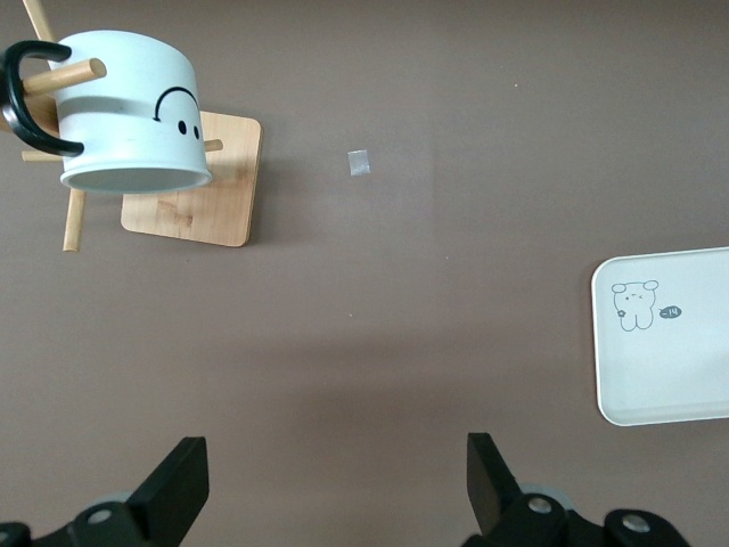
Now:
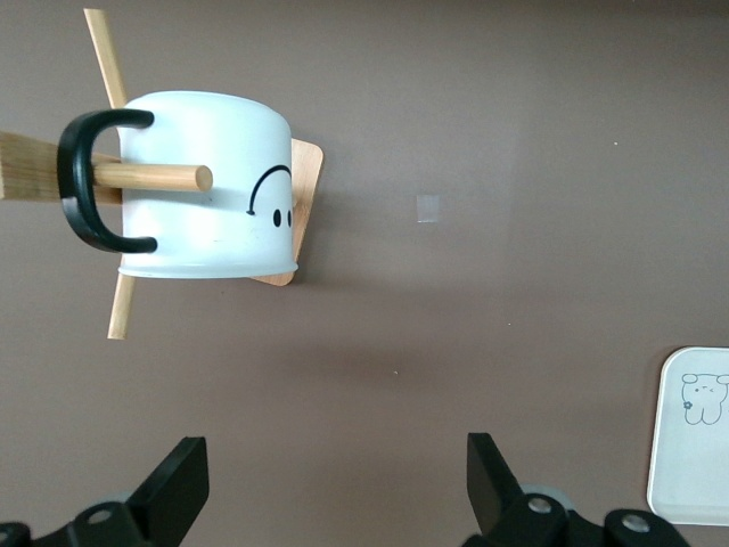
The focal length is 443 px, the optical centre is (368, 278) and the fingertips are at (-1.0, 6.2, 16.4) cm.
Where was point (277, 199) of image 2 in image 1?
[181, 113]
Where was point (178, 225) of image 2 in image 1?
[98, 128]
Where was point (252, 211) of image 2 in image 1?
[157, 118]
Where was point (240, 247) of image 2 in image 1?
[151, 145]
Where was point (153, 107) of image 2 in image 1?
[70, 43]
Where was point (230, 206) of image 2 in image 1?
[139, 114]
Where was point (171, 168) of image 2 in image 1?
[74, 66]
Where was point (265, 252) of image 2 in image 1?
[174, 152]
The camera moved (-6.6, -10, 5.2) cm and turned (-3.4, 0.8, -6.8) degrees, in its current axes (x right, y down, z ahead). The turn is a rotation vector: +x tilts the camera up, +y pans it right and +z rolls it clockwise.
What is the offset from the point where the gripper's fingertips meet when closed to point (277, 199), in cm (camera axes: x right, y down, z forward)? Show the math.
Same point in image 1: (181, 113)
Lens distortion: small
Without the rotation = (181, 113) rotated by (3.4, -0.8, 6.8) degrees = (192, 59)
Disparity in y = 59 - 199 = -140 px
Pixels from centre = 59 - 278 = -219 px
Depth = (focal length · move down - pixels from centre · move ahead) / disparity = (443 · (-10) - (-219) · 5.2) / (-140) = (-4430 - (-1138.8)) / (-140) = -3291.2 / (-140) = 23.5 cm
Right of the camera = (x - centre x) · depth / focal length = (277 - 368) · 23.5 / 443 = -4.8 cm
Down from the camera = (y - centre y) · depth / focal length = (199 - 278) · 23.5 / 443 = -4.2 cm
Offset = (right, down, depth) - fingertips = (-4.8, -4.2, 23.5) - (-1.0, 6.2, 16.4) = (-3.8, -10.4, 7.1) cm
Is that point where the fingertips would close? no
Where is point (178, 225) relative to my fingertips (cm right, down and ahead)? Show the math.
Same point in image 1: (98, 128)
Lens distortion: small
Without the rotation = (98, 128) rotated by (3.4, -0.8, 6.8) degrees = (105, 64)
Disparity in y = 64 - 225 = -161 px
Pixels from centre = 64 - 278 = -214 px
Depth = (focal length · move down - pixels from centre · move ahead) / disparity = (443 · (-10) - (-214) · 5.2) / (-161) = (-4430 - (-1112.8)) / (-161) = -3317.2 / (-161) = 20.6 cm
Right of the camera = (x - centre x) · depth / focal length = (178 - 368) · 20.6 / 443 = -8.8 cm
Down from the camera = (y - centre y) · depth / focal length = (225 - 278) · 20.6 / 443 = -2.5 cm
Offset = (right, down, depth) - fingertips = (-8.8, -2.5, 20.6) - (-1.0, 6.2, 16.4) = (-7.8, -8.7, 4.2) cm
Is that point where the fingertips would close? no
